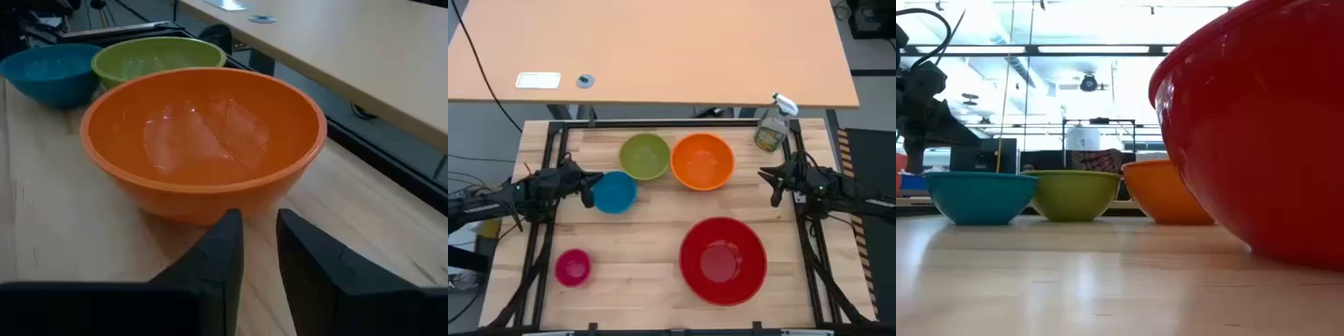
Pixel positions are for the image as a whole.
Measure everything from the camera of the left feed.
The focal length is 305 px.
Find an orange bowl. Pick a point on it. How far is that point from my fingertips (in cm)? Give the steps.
Where the fingertips would meet: pixel (257, 221), depth ≈ 10.9 cm
Orange bowl: pixel (203, 140), depth ≈ 37.1 cm
Forward = object depth − fingertip depth = 37.1 − 10.9 = 26.2 cm
Right of the fingertips ≈ -4.0 cm
Down from the fingertips ≈ -5.4 cm
Distance = √(forward² + right² + down²) = √(26.2² + (-4.0)² + (-5.4)²) = 27.0 cm
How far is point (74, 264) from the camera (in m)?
0.265
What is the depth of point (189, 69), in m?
0.350
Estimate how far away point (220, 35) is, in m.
0.707
